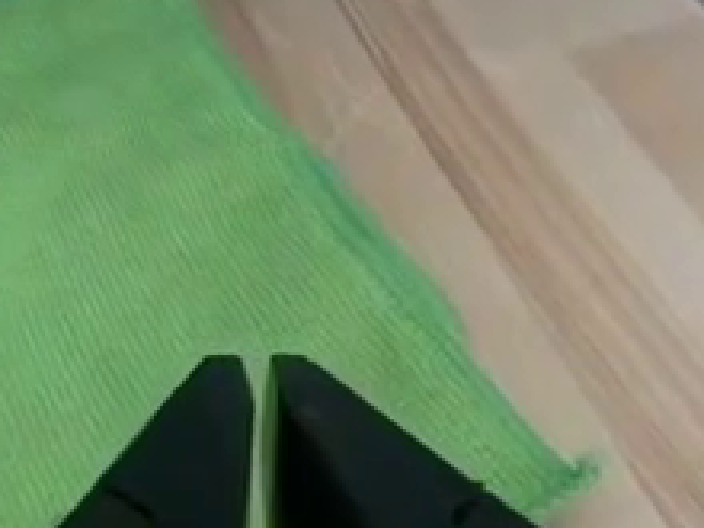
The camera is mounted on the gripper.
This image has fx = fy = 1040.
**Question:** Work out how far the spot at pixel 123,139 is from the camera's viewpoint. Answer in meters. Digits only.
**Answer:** 0.258

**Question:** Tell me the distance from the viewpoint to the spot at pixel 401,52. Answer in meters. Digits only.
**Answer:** 0.283

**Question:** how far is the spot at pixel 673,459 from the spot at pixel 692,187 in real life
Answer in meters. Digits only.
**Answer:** 0.074

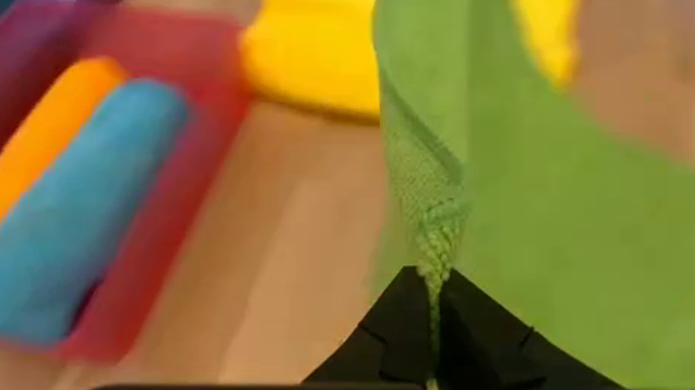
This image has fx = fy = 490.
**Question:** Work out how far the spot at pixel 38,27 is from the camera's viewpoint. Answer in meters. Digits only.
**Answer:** 0.423

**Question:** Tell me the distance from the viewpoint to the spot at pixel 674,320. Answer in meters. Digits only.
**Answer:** 0.287

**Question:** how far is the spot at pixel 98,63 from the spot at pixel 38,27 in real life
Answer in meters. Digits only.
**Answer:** 0.063

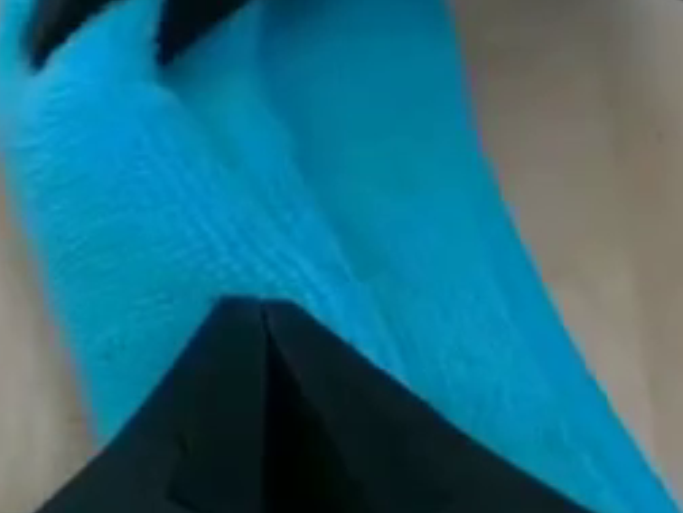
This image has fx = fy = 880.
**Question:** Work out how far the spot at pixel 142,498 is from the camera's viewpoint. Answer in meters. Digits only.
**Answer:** 0.061

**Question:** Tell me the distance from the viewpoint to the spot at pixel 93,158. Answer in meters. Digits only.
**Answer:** 0.129

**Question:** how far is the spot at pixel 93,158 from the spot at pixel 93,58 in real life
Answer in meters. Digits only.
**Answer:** 0.016

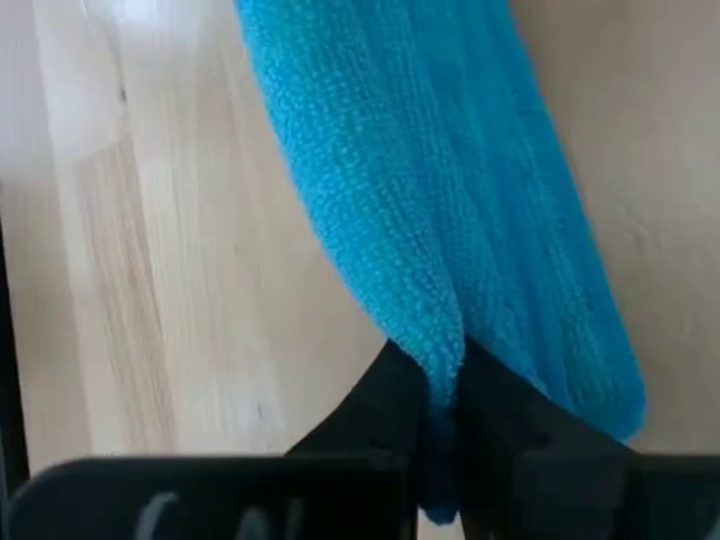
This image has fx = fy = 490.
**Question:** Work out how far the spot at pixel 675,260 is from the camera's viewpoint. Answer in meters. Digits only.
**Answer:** 0.093

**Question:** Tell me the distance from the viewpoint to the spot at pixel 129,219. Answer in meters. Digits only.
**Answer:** 0.174

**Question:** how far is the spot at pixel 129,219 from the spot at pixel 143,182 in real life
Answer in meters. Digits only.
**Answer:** 0.014

